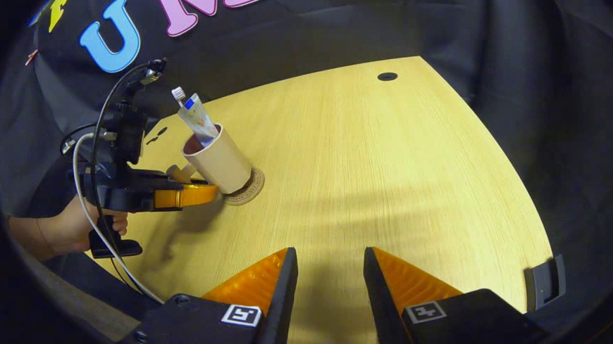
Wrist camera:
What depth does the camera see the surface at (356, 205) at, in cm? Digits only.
29.6
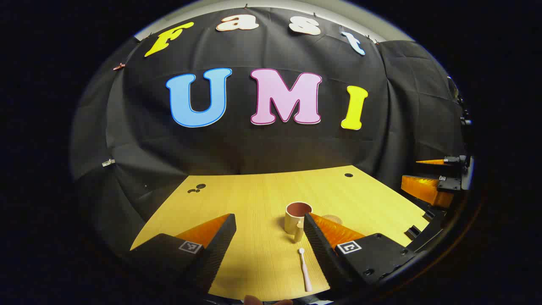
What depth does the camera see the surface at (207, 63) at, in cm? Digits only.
43.4
